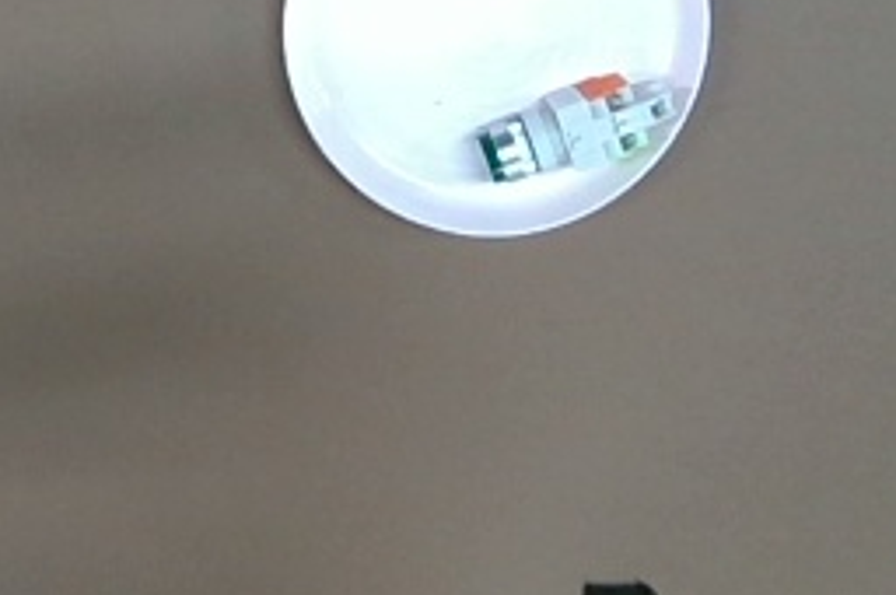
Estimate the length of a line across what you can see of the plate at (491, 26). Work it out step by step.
Physical span ≈ 18.7 cm
Edges: (285, 26), (708, 26)
Span in pixels = 708 - 285 = 423 px
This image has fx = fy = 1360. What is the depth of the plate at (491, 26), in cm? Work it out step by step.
Depth = focal length × physical span / span in pixels = 1360 × 18.7 / 423 = 60.1 cm
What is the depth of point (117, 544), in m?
0.663
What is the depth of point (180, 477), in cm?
65.5
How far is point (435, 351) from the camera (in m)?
0.638
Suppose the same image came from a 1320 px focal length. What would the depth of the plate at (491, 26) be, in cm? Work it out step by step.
Depth = focal length × physical span / span in pixels = 1320 × 18.7 / 423 = 58.4 cm
